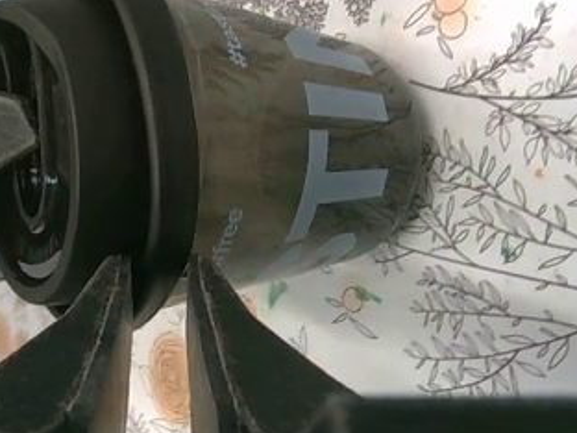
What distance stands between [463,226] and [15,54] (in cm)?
12.4

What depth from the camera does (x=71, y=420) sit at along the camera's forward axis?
67 mm

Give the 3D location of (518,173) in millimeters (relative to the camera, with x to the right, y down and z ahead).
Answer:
(56, -11, 191)

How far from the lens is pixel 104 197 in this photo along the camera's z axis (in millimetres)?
135

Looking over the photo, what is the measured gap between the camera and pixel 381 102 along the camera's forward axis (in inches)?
7.63

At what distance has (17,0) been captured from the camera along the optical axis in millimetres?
147

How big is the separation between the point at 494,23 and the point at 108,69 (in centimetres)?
10.5

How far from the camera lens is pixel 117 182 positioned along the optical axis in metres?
0.136

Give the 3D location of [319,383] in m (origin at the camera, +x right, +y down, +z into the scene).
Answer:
(0.003, 0.019, 0.085)

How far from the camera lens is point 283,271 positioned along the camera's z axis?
0.183m

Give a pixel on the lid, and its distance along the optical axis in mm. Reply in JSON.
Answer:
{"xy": [113, 100], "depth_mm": 136}

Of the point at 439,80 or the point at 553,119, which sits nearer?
the point at 553,119

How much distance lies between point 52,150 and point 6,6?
0.033 metres

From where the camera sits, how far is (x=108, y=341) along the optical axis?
9.6 centimetres

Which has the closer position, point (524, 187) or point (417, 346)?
point (524, 187)

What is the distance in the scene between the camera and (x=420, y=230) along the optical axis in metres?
0.214

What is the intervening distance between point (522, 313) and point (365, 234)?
0.043 meters

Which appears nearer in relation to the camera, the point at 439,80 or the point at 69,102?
the point at 69,102
